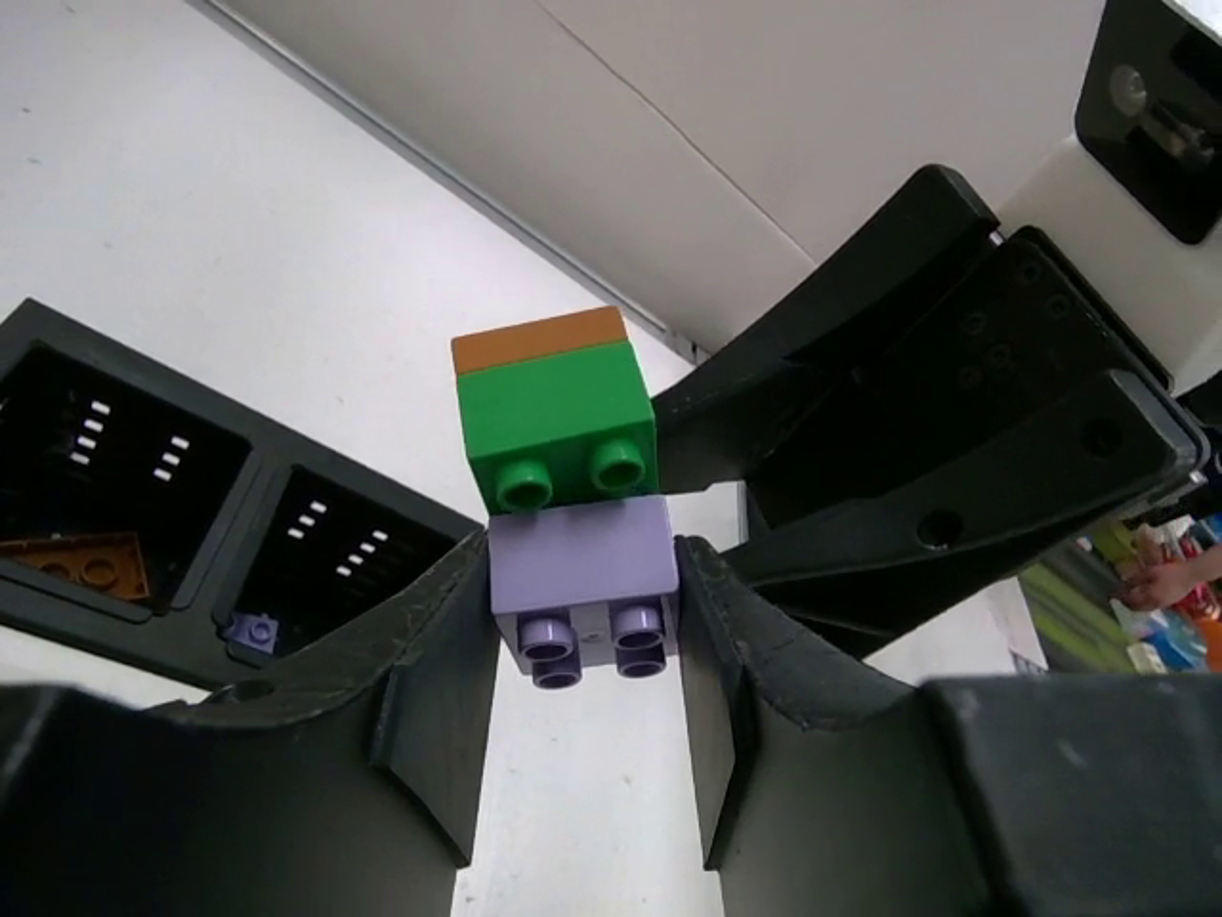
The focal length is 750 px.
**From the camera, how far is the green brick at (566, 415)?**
roughly 0.123 meters

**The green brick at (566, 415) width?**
roughly 0.030 meters

